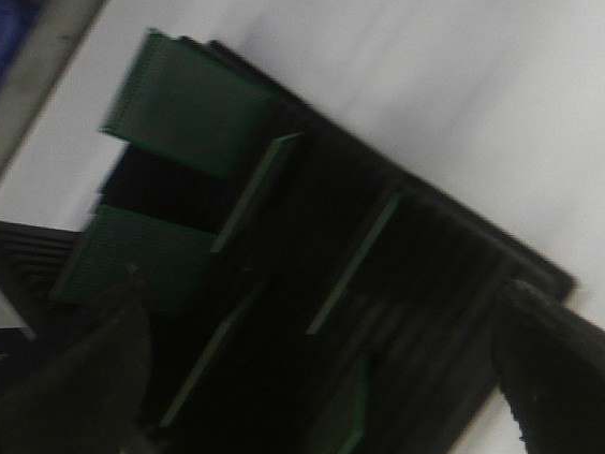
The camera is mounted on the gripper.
Operator: Out of the point at <41, 121> and the point at <159, 289>, which is closer in?
A) the point at <41, 121>
B) the point at <159, 289>
Robot: B) the point at <159, 289>
Operator: Compute the depth of the point at <483, 231> in camera coordinates.
A) 58.9cm
B) 86.5cm
C) 27.3cm
D) 40.1cm
Robot: C) 27.3cm
Operator: The point at <324, 19> is how far from the camera?
A) 33.7cm
B) 51.1cm
Robot: A) 33.7cm
Operator: Could you estimate how much farther the point at <1, 90> is from the camera than the point at <198, 453>?
A) 10.4cm
B) 15.1cm
Robot: B) 15.1cm
